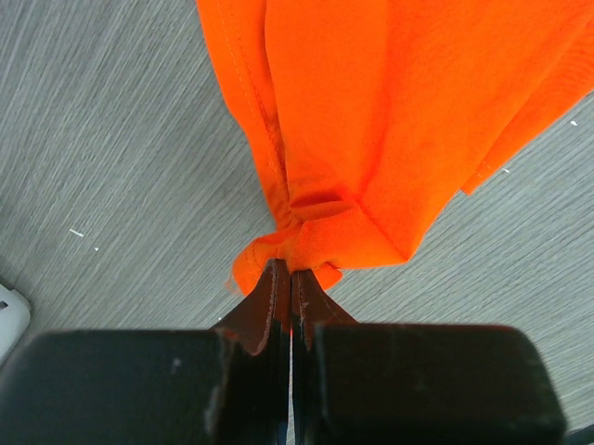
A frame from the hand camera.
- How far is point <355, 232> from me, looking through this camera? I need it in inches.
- 7.2in
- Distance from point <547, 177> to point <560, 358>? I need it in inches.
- 4.6in
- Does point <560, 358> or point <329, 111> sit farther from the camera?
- point <560, 358>
